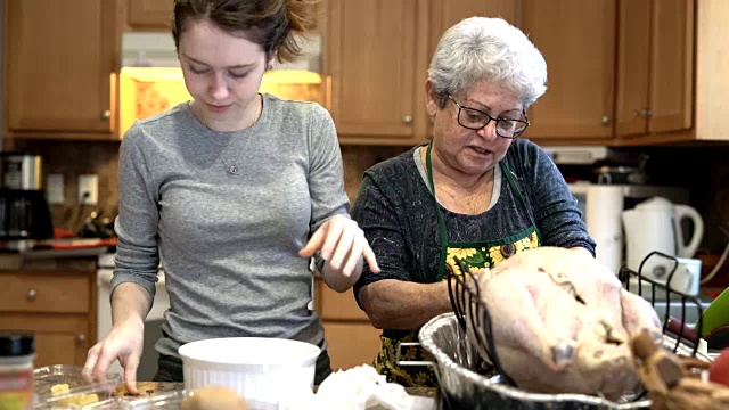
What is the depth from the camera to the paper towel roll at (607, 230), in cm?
301.2
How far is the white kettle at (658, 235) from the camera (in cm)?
288.3
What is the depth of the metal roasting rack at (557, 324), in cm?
84.1
